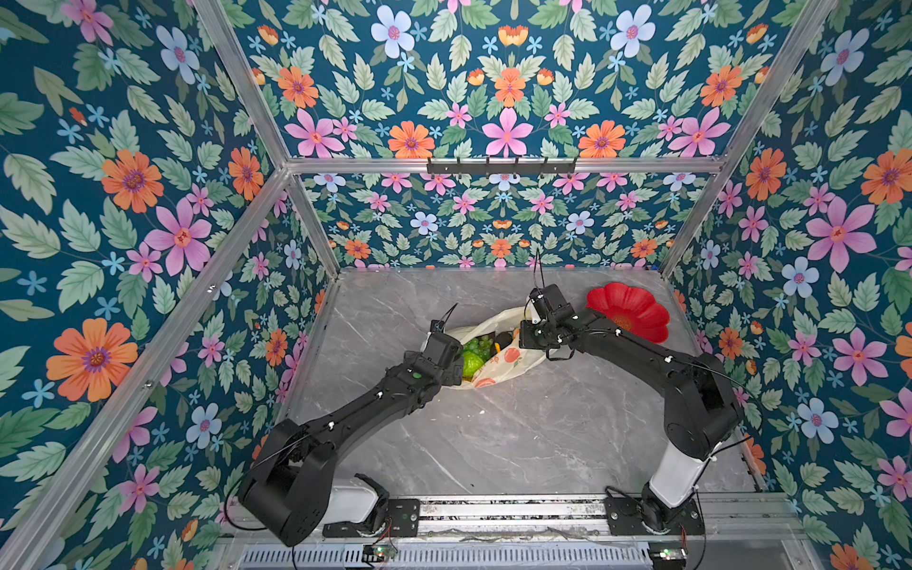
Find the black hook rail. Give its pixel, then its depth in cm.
(488, 168), 94.4 cm
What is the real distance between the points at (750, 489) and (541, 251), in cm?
84.2
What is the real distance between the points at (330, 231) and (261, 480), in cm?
87.6
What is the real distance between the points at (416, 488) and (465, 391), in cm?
25.6
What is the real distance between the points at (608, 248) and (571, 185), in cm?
29.9
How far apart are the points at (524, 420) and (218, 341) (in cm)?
72.8
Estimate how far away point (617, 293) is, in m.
1.129
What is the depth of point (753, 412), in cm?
88.8
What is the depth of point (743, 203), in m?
0.913
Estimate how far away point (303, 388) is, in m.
0.970
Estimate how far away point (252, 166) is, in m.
0.848
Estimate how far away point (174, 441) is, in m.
0.644
